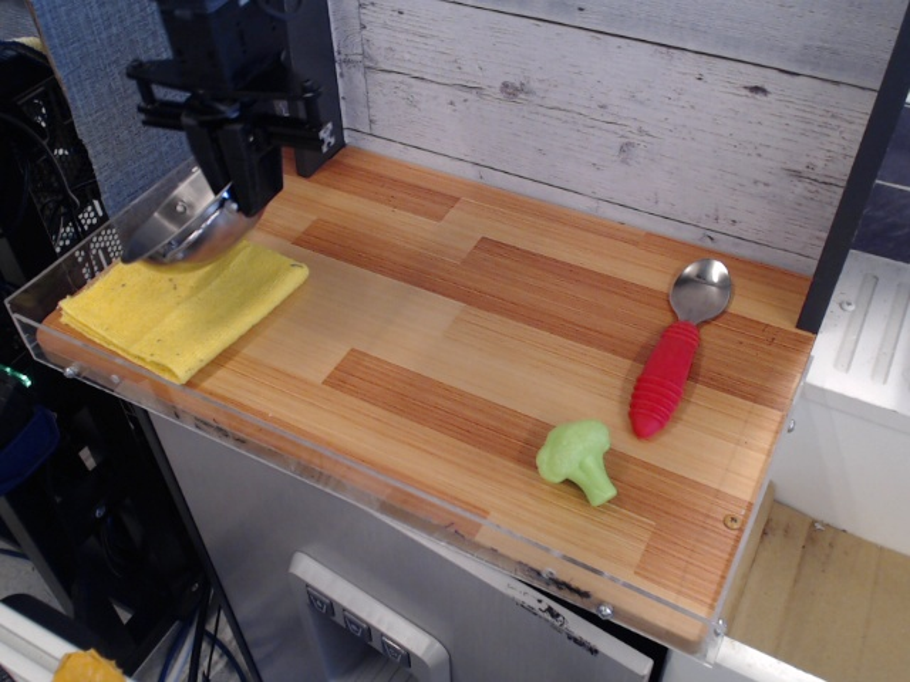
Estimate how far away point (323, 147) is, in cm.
39.0
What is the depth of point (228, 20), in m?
0.365
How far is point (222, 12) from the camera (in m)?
0.360
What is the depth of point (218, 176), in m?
0.415
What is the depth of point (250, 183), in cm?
40.9
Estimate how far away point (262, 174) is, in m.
0.405
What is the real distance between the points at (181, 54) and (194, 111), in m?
0.031
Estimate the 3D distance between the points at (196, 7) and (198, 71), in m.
0.035
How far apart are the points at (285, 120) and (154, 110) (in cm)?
6.9
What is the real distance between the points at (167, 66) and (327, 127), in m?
0.084
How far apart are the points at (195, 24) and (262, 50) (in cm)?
3.8
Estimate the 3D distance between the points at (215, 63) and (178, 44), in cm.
1.8
